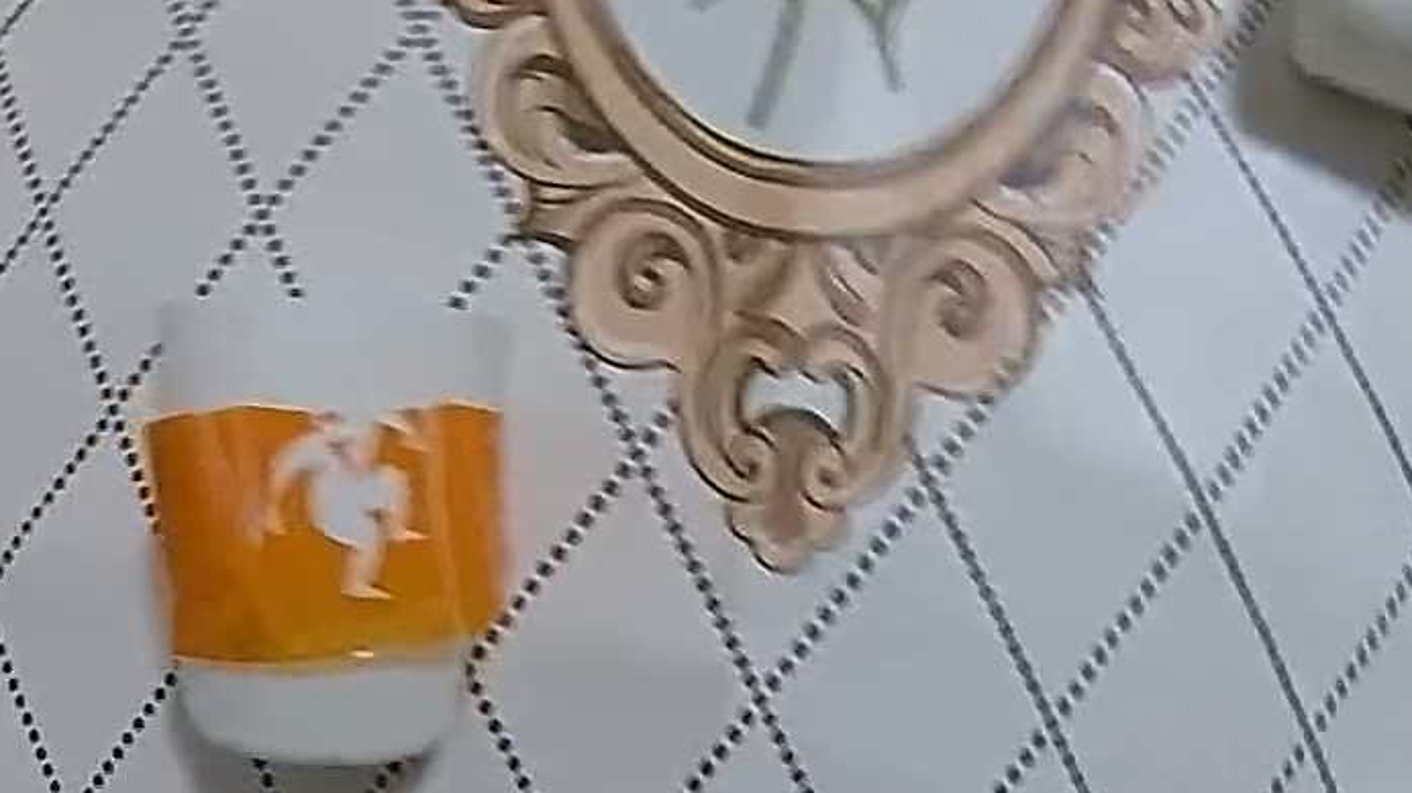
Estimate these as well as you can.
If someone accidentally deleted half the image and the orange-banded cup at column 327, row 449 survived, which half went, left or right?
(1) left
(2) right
2
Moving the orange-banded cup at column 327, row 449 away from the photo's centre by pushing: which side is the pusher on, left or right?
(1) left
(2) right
2
